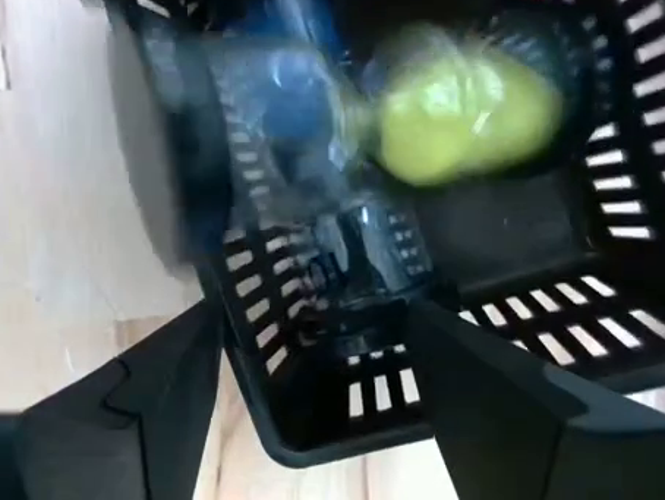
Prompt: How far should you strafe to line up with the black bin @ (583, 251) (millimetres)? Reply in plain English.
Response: With respect to the gripper tips, the lateral displacement of the black bin @ (583, 251) is 83 millimetres right.

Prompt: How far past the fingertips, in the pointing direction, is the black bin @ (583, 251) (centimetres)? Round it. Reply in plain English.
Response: The fingertips would come level with the black bin @ (583, 251) after a forward move of 4 centimetres.

